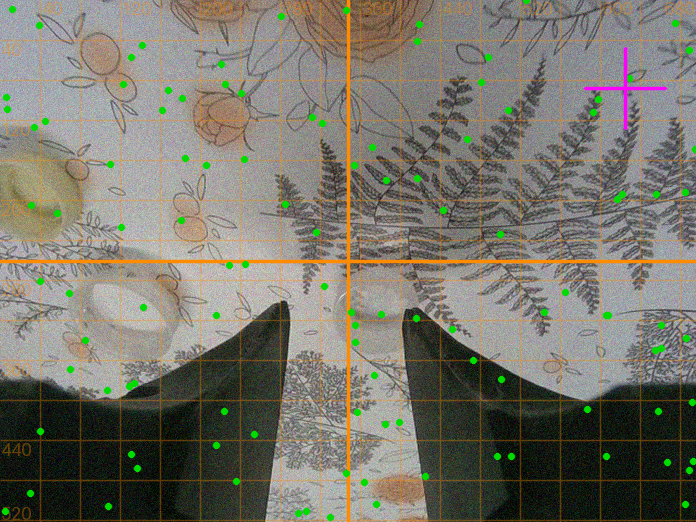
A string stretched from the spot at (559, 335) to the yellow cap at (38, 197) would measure 20.5 cm.
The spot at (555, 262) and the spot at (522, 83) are 6.5 cm apart.
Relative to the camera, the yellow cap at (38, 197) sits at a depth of 15.4 cm.
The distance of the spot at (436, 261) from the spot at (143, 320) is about 11.7 cm.
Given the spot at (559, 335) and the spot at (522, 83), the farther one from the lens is the spot at (559, 335).
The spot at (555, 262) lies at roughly 15.3 cm from the camera.
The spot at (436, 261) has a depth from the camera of 15.7 cm.
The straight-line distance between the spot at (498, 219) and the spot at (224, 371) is 10.3 cm.
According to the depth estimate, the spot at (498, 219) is 14.6 cm from the camera.
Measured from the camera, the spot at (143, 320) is 16.9 cm away.
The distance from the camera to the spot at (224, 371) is 8.7 cm.
